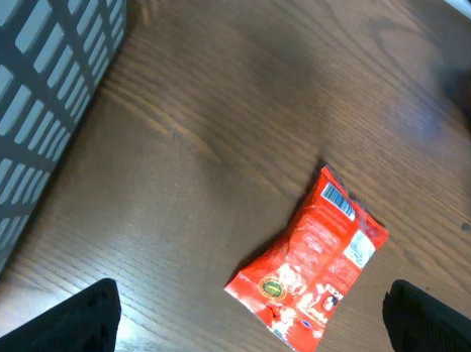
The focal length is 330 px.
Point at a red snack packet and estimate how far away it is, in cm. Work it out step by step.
Location: (291, 286)
Edge pixels: (266, 324), (362, 207)
Size in pixels = √((362 − 266)² + (324 − 207)²) = 151 px
Real size ≈ 16.1 cm
Distance = focal length × real size / size in pixels = 330 × 16.1 / 151 = 35.2 cm
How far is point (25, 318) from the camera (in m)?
0.294
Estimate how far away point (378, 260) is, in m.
0.384
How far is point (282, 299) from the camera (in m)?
0.330
